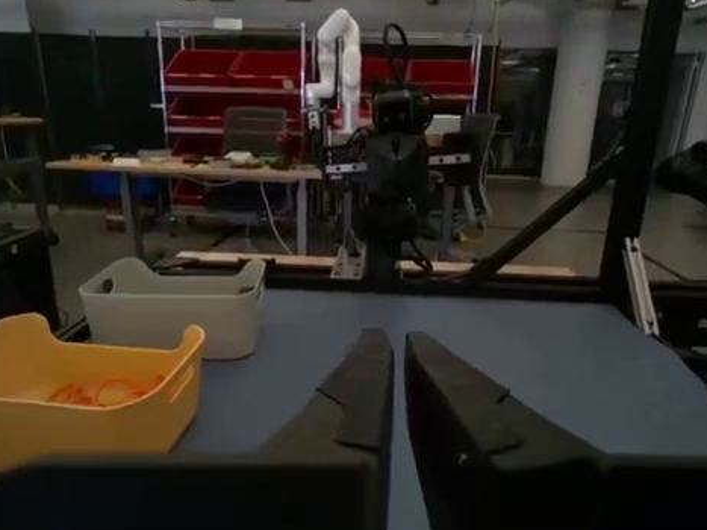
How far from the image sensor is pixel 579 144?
4.683 meters

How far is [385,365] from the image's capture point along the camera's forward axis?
86mm

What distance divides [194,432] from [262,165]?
2.674 metres

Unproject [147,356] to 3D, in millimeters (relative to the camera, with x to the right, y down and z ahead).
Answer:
(-198, 88, 472)

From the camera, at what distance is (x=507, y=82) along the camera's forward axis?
4.683 m

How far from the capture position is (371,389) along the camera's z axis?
7.6cm

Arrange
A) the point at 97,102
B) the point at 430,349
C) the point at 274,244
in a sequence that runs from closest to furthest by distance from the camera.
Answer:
the point at 430,349 < the point at 274,244 < the point at 97,102

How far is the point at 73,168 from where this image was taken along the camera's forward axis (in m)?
2.946

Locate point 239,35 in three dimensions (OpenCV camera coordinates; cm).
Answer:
(-88.3, -178.5, 382.8)

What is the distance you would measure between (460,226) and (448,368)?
364.0 cm

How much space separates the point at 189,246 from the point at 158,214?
50.0 centimetres

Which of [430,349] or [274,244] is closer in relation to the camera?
[430,349]

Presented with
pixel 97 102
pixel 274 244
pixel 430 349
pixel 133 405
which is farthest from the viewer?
pixel 97 102

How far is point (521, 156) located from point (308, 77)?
236.2cm

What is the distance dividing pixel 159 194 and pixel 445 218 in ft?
7.350

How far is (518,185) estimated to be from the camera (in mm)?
5122

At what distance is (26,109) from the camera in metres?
4.040

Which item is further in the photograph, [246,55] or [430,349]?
[246,55]

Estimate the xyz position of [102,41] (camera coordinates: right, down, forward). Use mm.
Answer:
(-2022, -1797, 3951)

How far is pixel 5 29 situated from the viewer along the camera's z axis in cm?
404.6

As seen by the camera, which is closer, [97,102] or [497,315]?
[497,315]

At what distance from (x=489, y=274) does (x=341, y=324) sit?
0.889 ft

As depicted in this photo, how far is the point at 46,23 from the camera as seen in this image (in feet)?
13.536
